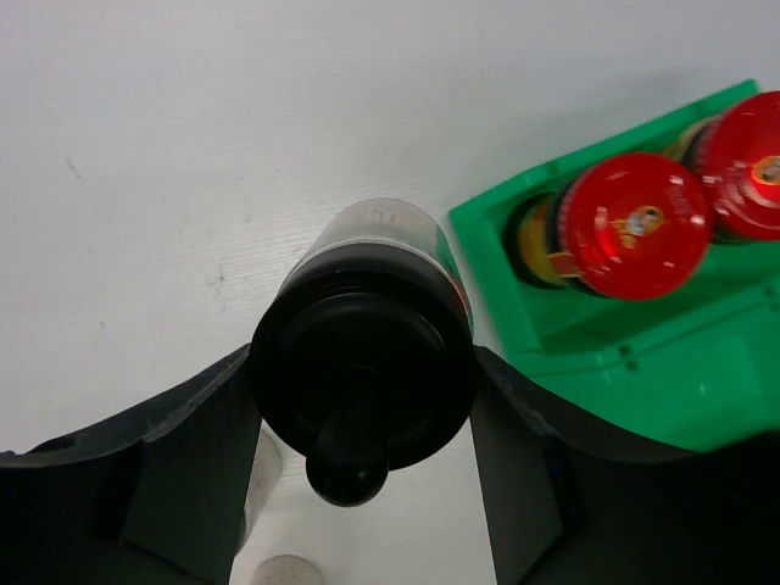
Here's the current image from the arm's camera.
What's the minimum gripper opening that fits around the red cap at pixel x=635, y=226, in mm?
63 millimeters
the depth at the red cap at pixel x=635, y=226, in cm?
20.8 centimeters
